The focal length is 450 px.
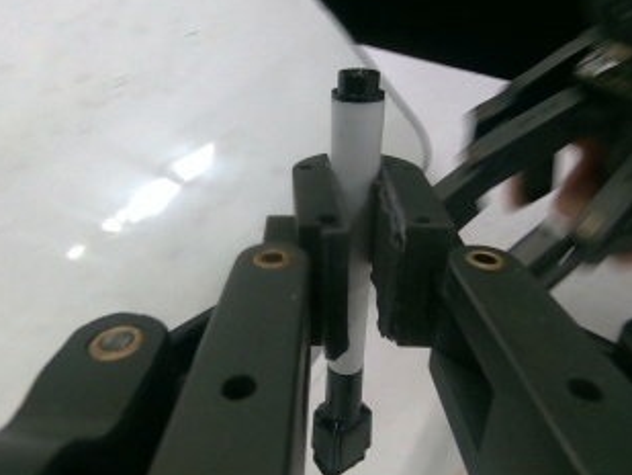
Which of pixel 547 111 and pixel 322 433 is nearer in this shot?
pixel 322 433

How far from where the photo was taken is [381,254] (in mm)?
100

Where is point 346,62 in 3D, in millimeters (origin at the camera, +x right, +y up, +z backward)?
(22, 127, -321)

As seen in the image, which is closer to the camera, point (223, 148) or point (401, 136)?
point (223, 148)

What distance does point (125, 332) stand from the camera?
6.7 cm

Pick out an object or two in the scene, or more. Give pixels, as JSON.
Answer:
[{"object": "marker", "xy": [356, 244]}]

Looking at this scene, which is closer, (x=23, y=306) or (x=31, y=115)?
(x=23, y=306)

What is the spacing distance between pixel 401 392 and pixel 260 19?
24.7cm

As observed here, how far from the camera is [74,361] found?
61mm

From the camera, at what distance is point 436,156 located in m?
0.389

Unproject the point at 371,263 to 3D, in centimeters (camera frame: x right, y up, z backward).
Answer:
(1.4, -0.6, -11.2)

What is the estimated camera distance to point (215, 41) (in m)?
0.266

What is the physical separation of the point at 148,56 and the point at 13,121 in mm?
77

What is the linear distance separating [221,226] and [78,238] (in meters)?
0.067

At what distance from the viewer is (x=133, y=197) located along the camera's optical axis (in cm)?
21.5

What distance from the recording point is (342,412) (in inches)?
5.26

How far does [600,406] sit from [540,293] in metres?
0.023

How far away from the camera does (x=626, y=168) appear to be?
138mm
